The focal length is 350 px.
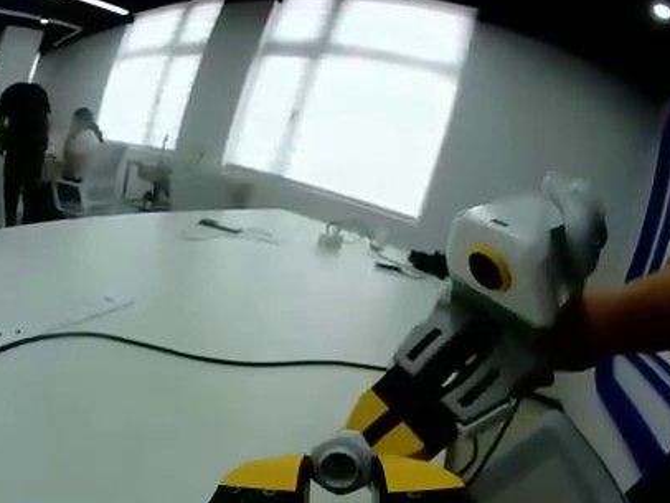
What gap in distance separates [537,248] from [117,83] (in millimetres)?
5149

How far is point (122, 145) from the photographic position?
284.7 centimetres

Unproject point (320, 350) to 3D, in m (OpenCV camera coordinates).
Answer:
(-0.025, 0.176, 0.604)

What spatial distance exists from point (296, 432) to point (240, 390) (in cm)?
10.2

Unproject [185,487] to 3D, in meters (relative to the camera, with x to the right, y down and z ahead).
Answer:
(-0.145, 0.218, 0.253)

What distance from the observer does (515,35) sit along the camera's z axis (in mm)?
1969

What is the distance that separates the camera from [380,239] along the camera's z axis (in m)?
1.954

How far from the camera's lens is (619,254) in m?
1.766

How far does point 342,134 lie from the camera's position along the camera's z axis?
2.598m

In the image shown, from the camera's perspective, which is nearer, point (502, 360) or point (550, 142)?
point (502, 360)

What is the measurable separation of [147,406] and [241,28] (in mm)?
3571

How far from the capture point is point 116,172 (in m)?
2.840

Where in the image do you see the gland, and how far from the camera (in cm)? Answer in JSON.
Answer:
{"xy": [342, 462], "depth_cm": 10.5}

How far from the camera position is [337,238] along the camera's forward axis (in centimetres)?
162.0

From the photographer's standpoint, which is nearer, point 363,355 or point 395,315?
point 363,355

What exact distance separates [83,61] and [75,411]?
19.210 ft

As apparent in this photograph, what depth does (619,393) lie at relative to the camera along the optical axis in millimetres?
1328

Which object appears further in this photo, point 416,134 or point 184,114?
point 184,114
